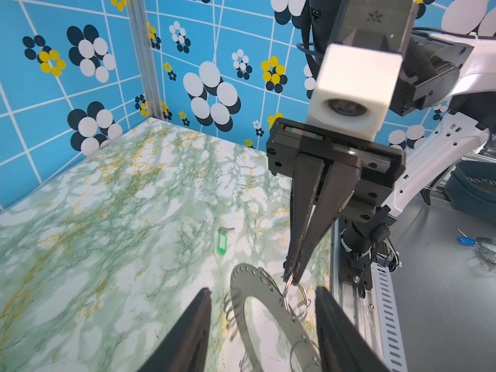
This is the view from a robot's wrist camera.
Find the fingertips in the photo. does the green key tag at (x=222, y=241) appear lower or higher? Higher.
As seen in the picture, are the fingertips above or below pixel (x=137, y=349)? Above.
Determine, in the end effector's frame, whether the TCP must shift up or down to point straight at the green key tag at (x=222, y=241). Down.
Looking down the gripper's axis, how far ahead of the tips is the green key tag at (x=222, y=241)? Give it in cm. 30.8 cm.
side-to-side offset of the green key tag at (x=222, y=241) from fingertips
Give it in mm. Left by 83 mm.
